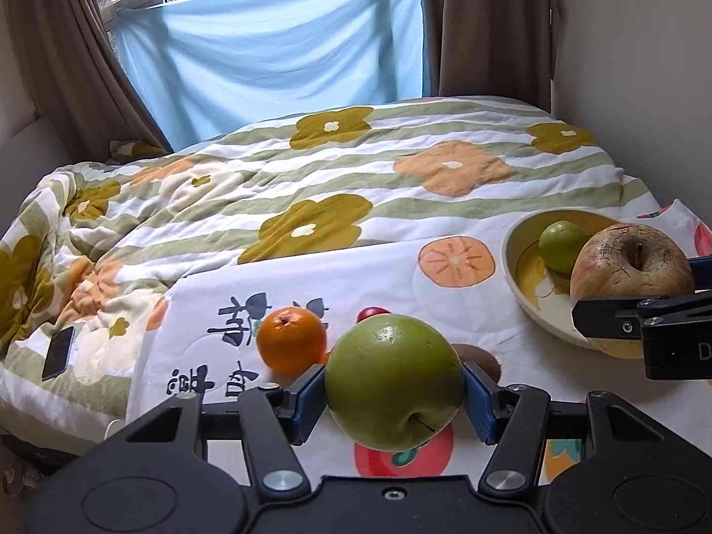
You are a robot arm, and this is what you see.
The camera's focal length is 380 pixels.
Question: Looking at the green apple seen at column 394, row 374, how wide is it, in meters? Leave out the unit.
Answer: 0.049

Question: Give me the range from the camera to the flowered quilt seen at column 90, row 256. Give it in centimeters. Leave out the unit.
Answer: 79.6

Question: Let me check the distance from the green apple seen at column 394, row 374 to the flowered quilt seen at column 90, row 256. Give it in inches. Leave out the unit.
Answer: 42.8

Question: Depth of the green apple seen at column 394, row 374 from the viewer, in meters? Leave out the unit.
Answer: 0.121

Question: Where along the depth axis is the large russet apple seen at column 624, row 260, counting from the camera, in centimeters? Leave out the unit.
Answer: 15.9

